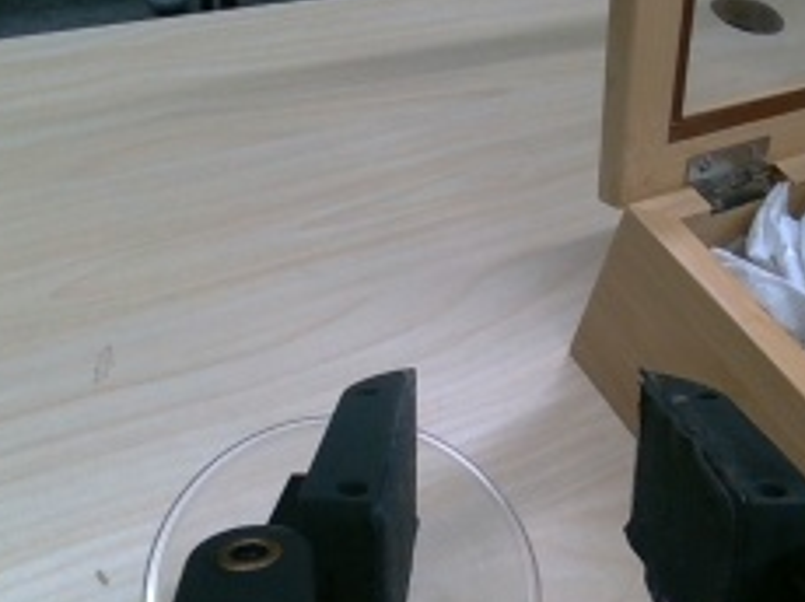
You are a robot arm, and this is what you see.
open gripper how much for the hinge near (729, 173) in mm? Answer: 20
